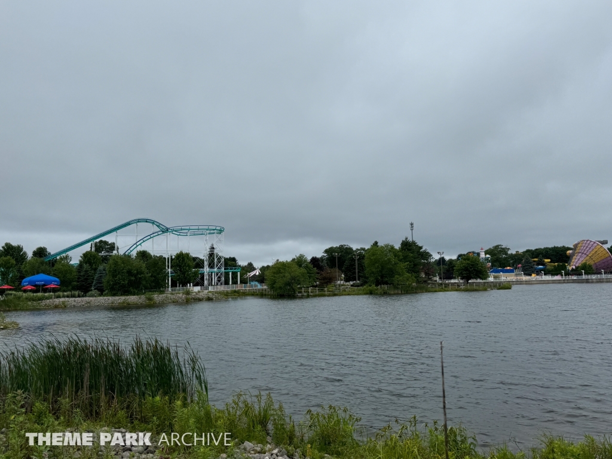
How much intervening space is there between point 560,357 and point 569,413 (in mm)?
8081

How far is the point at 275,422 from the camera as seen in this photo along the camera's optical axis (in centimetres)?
942

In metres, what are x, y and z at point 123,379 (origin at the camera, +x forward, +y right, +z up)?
(10.86, -4.80, -3.96)

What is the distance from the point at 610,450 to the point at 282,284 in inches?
2844

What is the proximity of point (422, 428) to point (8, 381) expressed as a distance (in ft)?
35.6

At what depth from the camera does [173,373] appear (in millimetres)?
11250

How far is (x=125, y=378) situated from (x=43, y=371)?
1.97m

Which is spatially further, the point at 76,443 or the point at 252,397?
the point at 252,397

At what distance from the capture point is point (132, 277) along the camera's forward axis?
71688 mm

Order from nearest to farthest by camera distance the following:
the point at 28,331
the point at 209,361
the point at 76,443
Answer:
1. the point at 76,443
2. the point at 209,361
3. the point at 28,331

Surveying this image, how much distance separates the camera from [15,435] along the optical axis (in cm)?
688

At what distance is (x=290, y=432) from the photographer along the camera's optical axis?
29.6 feet

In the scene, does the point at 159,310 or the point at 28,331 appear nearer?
the point at 28,331

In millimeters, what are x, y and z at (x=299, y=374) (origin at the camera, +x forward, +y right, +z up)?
(16234, -270, -5702)

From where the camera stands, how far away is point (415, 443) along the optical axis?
8.02 meters

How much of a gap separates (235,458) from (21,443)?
11.5ft

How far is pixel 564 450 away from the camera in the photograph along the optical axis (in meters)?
7.41

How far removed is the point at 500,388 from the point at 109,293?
69928 mm

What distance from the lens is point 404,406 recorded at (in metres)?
12.4

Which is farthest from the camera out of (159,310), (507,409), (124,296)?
(124,296)

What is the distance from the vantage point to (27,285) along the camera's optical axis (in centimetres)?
7038

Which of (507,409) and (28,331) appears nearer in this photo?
(507,409)

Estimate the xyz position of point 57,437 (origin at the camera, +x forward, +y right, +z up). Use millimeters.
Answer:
(7559, -4548, -3804)
